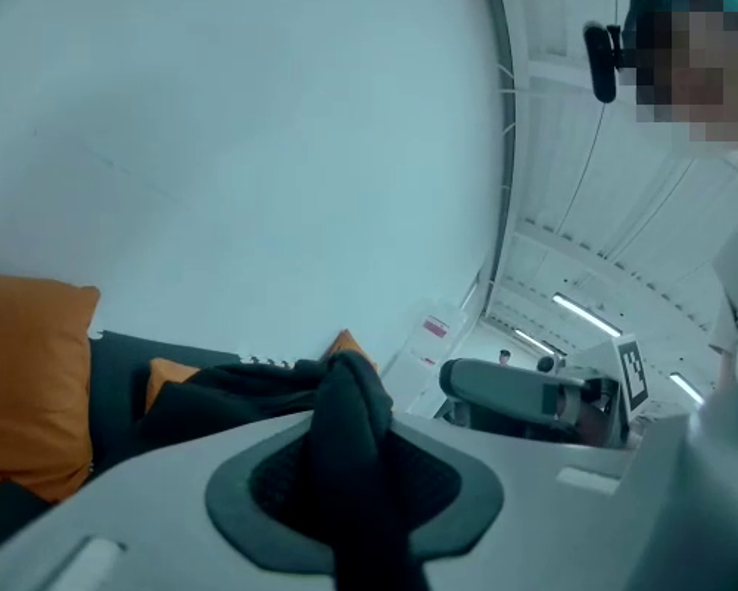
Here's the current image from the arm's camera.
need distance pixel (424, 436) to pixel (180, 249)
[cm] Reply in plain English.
About 51.1cm.
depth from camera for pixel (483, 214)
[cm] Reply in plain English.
Close to 187.0cm.
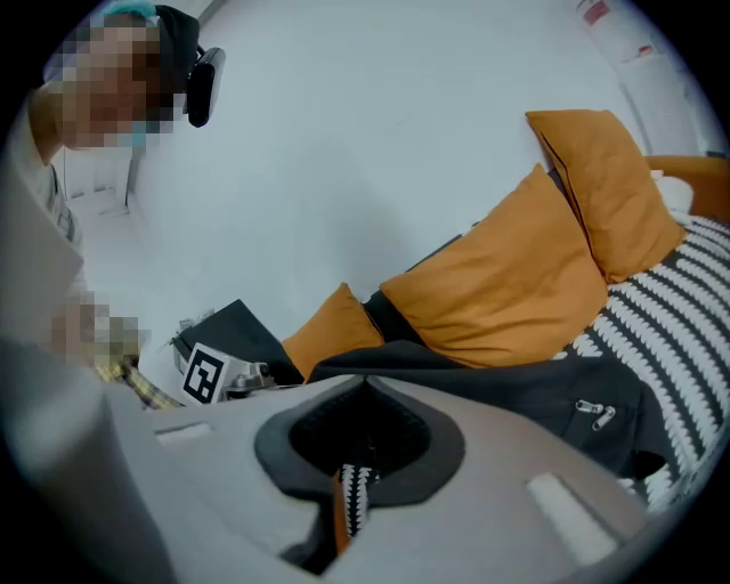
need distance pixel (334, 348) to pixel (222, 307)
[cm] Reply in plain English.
About 80.6cm.
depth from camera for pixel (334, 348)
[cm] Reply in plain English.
Close to 51.5cm.
